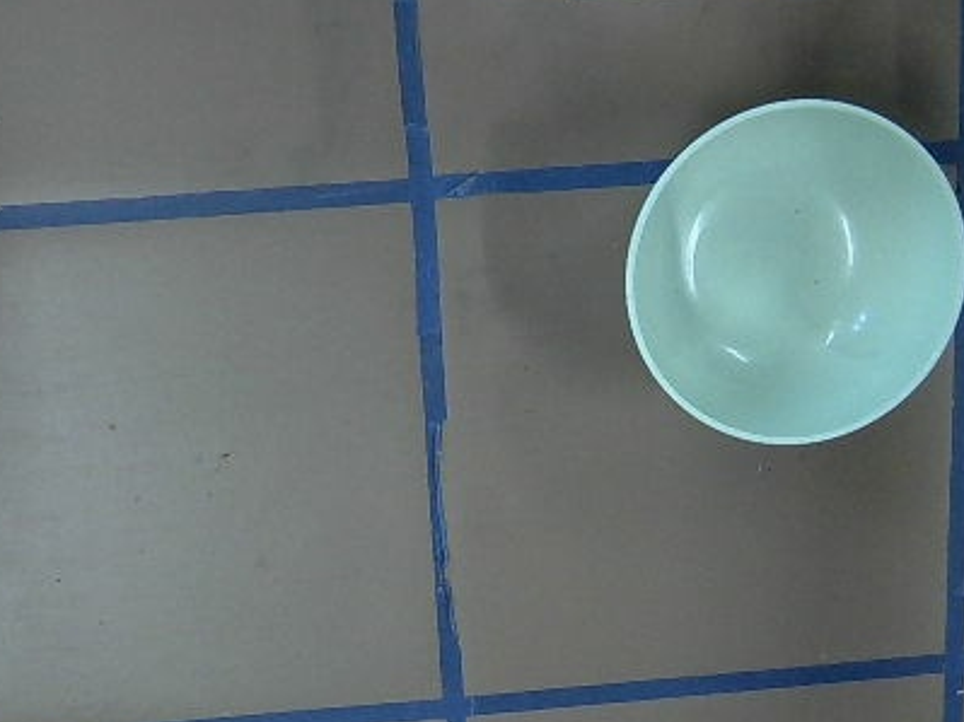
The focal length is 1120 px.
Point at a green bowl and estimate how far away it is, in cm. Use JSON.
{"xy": [796, 257], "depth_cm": 48.9}
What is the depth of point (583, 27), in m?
0.47
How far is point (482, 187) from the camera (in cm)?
47.9
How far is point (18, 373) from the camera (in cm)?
48.2
